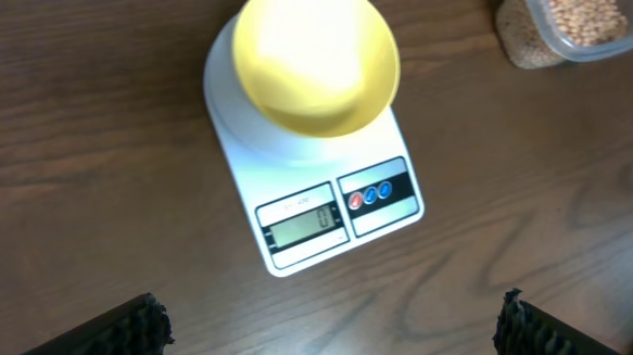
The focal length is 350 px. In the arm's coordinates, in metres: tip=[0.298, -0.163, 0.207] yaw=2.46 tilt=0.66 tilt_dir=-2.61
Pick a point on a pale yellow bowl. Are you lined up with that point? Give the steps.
Pale yellow bowl: pixel (316, 58)
Where the gripper would land if lowered vertically: (269, 274)
Gap right in the picture: about 0.029 m
Gap up in the picture: about 0.174 m
Picture right, in the arm's axes = (cos(yaw), sin(yaw)) = (cos(2.46), sin(2.46)) = (-0.777, 0.630)
Picture up, in the arm's axes = (-sin(yaw), cos(yaw)) = (-0.630, -0.777)
Move = gap right * picture right + gap up * picture up = 0.029 * (-0.777, 0.630) + 0.174 * (-0.630, -0.777) = (-0.132, -0.117) m
Target = tip + move = (0.298, -0.163) + (-0.132, -0.117) = (0.166, -0.280) m
Distance to move = sqrt((-0.132)^2 + (-0.117)^2) = 0.176 m
Lined up (within 0.02 m)? 0.176 >= 0.02, so no
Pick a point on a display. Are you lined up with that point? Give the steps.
Display: pixel (314, 222)
Where the gripper would land if lowered vertically: (269, 274)
Gap right in the picture: about 0.035 m
Gap up in the picture: about 0.044 m
Picture right, in the arm's axes = (cos(yaw), sin(yaw)) = (cos(2.46), sin(2.46)) = (-0.777, 0.630)
Picture up, in the arm's axes = (-sin(yaw), cos(yaw)) = (-0.630, -0.777)
Move = gap right * picture right + gap up * picture up = 0.035 * (-0.777, 0.630) + 0.044 * (-0.630, -0.777) = (-0.055, -0.012) m
Target = tip + move = (0.298, -0.163) + (-0.055, -0.012) = (0.243, -0.175) m
Distance to move = sqrt((-0.055)^2 + (-0.012)^2) = 0.056 m
Lined up (within 0.02 m)? 0.056 >= 0.02, so no
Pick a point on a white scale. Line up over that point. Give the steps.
White scale: pixel (328, 189)
Where the gripper would land if lowered vertically: (269, 274)
Gap right in the picture: about 0.047 m
Gap up in the picture: about 0.071 m
Picture right, in the arm's axes = (cos(yaw), sin(yaw)) = (cos(2.46), sin(2.46)) = (-0.777, 0.630)
Picture up, in the arm's axes = (-sin(yaw), cos(yaw)) = (-0.630, -0.777)
Move = gap right * picture right + gap up * picture up = 0.047 * (-0.777, 0.630) + 0.071 * (-0.630, -0.777) = (-0.081, -0.026) m
Target = tip + move = (0.298, -0.163) + (-0.081, -0.026) = (0.217, -0.189) m
Distance to move = sqrt((-0.081)^2 + (-0.026)^2) = 0.085 m
Lined up before moving (within 0.02 m)? 0.085 >= 0.02, so no
